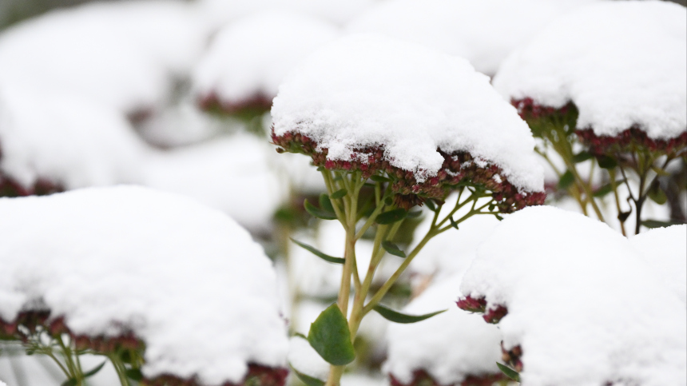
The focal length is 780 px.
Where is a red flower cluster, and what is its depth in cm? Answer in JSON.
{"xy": [408, 181], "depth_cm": 32.0}
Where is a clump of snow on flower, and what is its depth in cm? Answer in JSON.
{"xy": [403, 109], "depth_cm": 32.7}
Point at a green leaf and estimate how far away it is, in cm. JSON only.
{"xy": [403, 316], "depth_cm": 36.4}
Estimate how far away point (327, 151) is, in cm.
32.7
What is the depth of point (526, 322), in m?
0.272
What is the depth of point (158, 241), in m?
0.356
